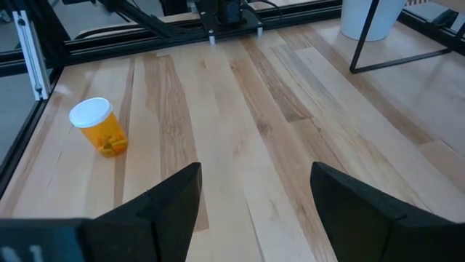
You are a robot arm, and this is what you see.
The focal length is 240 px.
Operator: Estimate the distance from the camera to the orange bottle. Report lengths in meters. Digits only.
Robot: 0.28
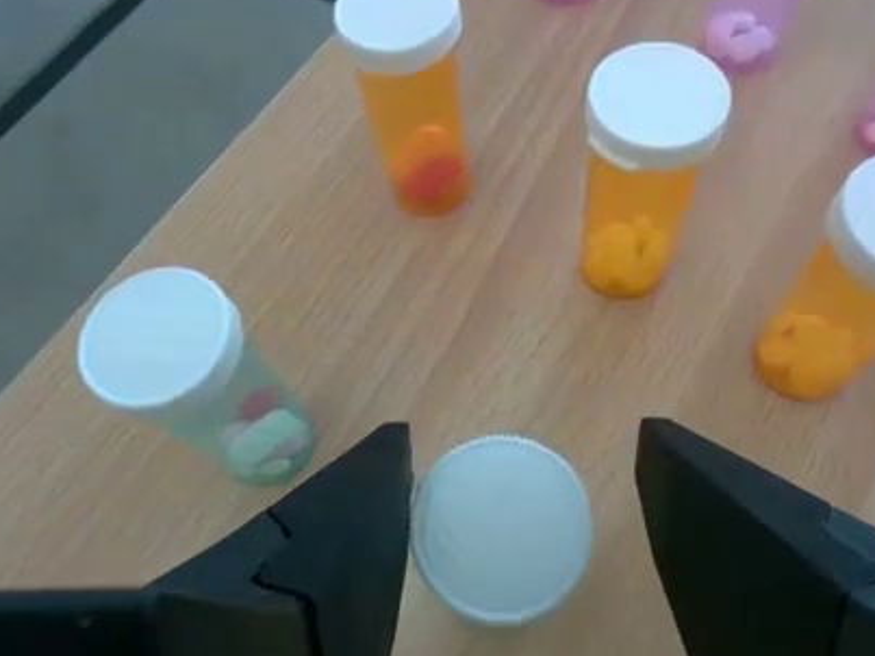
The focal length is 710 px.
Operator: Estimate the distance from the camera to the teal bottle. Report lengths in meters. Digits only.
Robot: 0.10
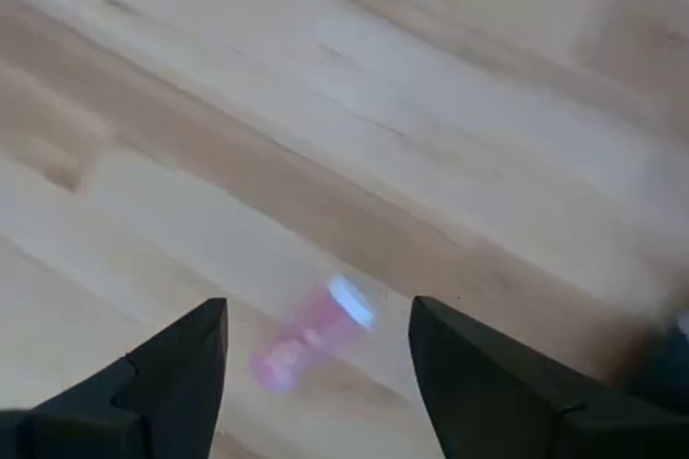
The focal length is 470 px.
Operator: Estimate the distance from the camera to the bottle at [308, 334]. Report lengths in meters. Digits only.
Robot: 0.25
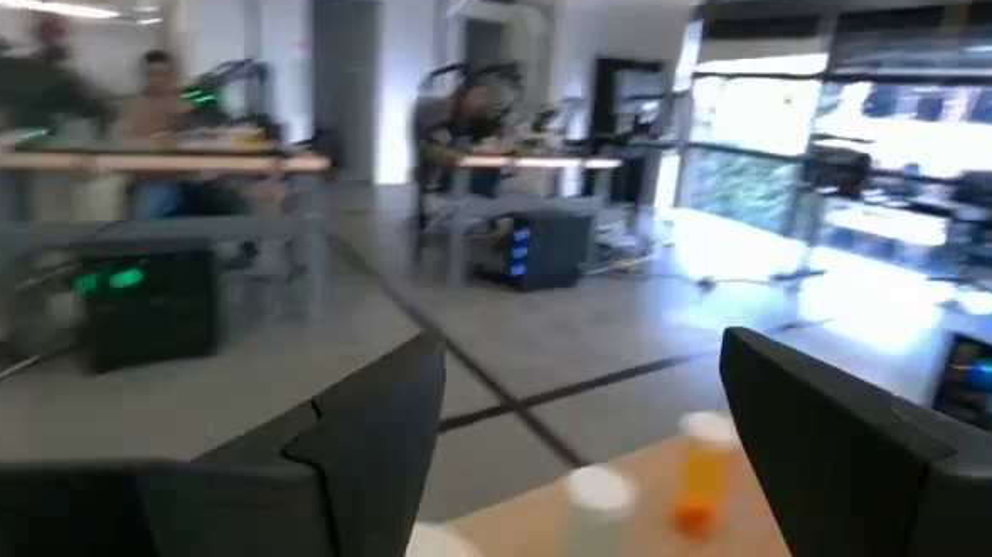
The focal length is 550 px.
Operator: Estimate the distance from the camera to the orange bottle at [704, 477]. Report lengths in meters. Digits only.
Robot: 0.28
